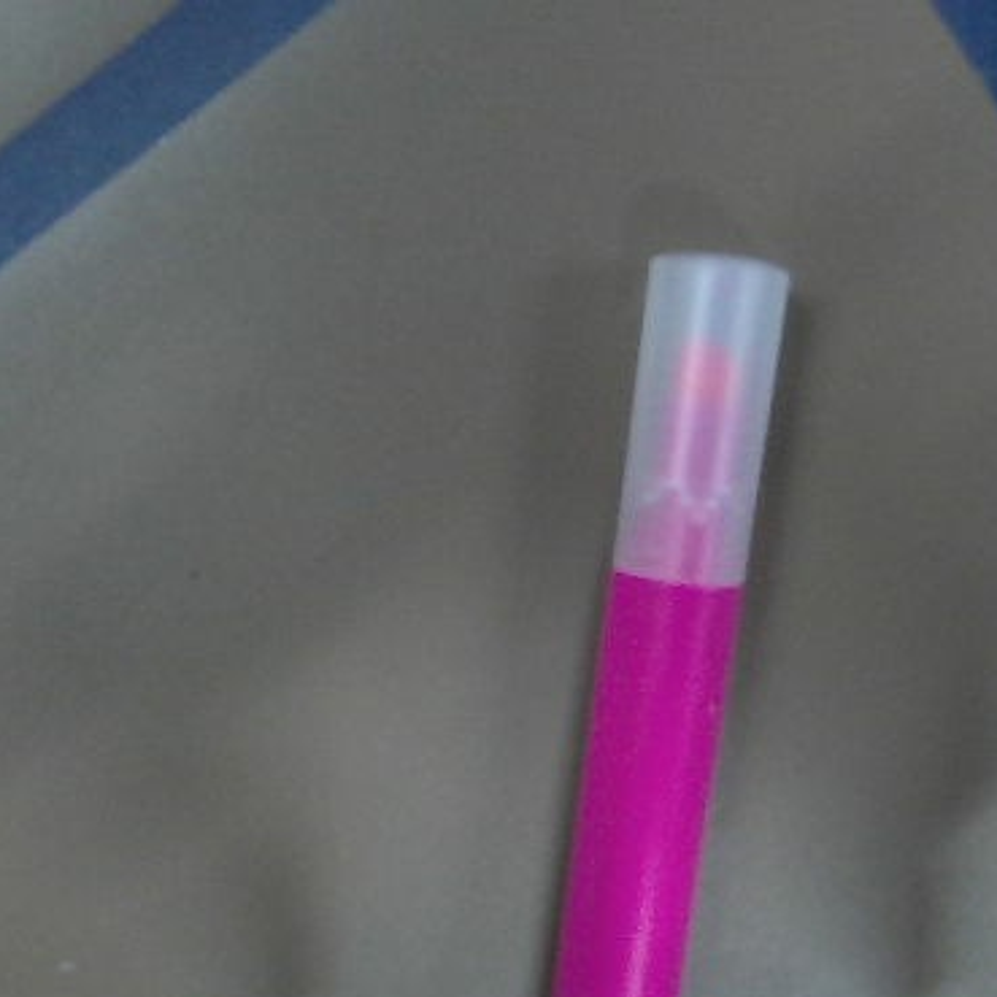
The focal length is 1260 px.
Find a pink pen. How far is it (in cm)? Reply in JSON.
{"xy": [717, 309], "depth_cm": 13.8}
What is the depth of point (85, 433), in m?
0.148
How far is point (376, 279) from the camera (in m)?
0.146
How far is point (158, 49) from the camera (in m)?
0.141
